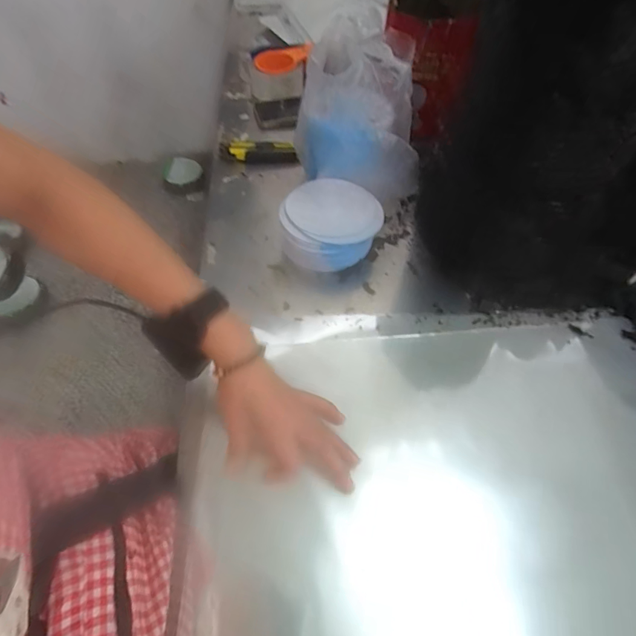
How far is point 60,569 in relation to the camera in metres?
0.263

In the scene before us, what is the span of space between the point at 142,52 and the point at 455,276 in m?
1.433

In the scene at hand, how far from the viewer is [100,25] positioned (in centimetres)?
133.2

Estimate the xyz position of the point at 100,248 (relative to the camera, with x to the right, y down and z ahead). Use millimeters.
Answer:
(-168, -54, 316)

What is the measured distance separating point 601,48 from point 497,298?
0.277 meters

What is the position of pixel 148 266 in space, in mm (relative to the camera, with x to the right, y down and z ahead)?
(-136, -41, 327)

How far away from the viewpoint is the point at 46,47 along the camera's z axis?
1.336 m

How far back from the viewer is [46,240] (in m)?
0.311

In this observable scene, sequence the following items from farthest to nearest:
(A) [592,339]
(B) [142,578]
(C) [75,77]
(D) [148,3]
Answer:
1. (C) [75,77]
2. (D) [148,3]
3. (A) [592,339]
4. (B) [142,578]

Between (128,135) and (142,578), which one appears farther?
(128,135)

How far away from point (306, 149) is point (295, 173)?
0.236ft

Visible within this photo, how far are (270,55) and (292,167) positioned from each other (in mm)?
292

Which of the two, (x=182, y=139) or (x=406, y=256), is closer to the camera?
(x=406, y=256)

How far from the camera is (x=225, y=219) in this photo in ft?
1.981

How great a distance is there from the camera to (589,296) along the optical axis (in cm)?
53.5

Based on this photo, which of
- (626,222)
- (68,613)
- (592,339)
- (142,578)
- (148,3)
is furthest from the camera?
(148,3)

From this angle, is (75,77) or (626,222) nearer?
(626,222)

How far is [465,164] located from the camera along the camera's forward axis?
21.08 inches

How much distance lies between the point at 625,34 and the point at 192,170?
1471 millimetres

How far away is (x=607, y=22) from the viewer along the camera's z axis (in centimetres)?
32.3

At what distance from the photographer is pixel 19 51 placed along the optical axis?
52.29 inches

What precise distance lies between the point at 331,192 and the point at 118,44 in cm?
131.2

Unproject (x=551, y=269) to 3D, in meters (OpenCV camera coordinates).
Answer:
(0.316, -0.065, 0.553)
